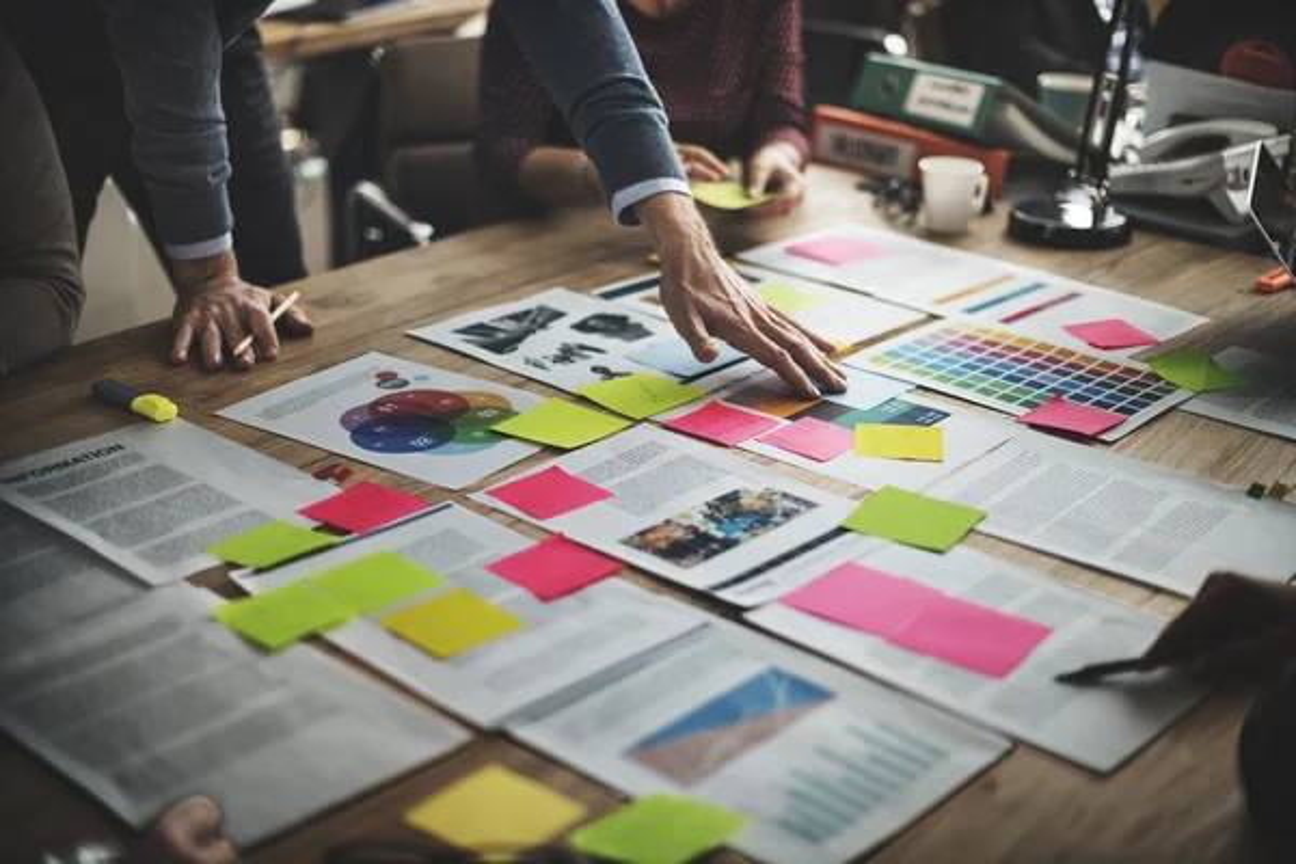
> Roughly how far is the yellow sticky note at (495, 813) from the pink sticky note at (970, 636) in the actual scene?
Looks like 33 cm.
> What distance separates the color palette card at (1018, 374) from the camera?
Approximately 176 cm.
> Now find how far the white paper document at (513, 655) is from point (193, 482).
Around 33 cm, point to point.
> Let me check the distance from point (441, 700) to the color palette card at (1018, 374).
~66 cm
